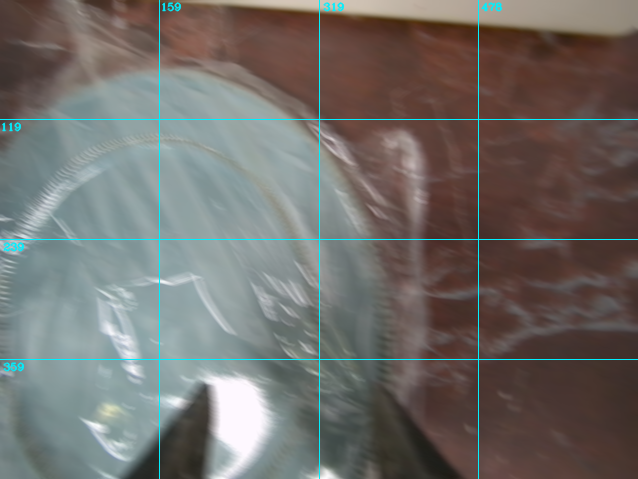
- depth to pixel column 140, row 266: 4.7 in
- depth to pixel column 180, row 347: 4.7 in
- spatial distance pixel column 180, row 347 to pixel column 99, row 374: 1.7 in
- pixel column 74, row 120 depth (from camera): 4.8 in
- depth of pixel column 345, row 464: 4.5 in
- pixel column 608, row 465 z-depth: 4.5 in
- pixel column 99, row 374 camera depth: 4.7 in
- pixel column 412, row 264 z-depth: 4.8 in
